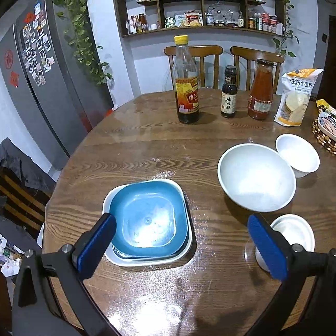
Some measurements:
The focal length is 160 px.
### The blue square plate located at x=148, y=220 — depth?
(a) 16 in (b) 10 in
b

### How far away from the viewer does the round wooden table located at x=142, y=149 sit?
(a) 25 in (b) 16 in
b

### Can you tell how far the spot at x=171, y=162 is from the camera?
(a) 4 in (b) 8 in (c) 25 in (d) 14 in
d

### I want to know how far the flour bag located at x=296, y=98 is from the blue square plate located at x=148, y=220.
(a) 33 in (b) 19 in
b

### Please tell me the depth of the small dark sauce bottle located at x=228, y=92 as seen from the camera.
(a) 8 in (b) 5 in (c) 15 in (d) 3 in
c

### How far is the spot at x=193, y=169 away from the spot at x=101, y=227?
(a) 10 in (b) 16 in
a

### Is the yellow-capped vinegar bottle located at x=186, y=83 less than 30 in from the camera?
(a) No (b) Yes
b

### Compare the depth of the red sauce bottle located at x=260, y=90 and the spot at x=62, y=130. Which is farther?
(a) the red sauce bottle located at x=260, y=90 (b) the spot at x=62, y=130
b

